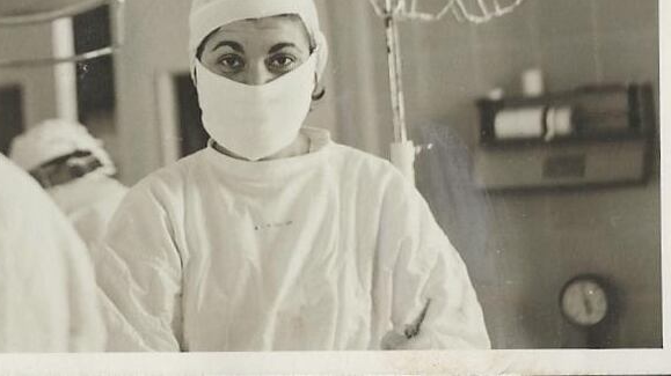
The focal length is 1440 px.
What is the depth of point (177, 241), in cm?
187.8
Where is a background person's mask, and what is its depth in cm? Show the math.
Location: (255, 110)
Endpoints: (201, 116), (310, 103)
Span in pixels = sqrt((310 - 201)**2 + (116 - 103)**2) = 110 px
Actual span ~ 14.3 cm
Depth = focal length * actual span / span in pixels = 1440 * 14.3 / 110 = 187.2 cm
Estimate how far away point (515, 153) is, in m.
1.888
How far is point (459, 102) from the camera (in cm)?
189.0
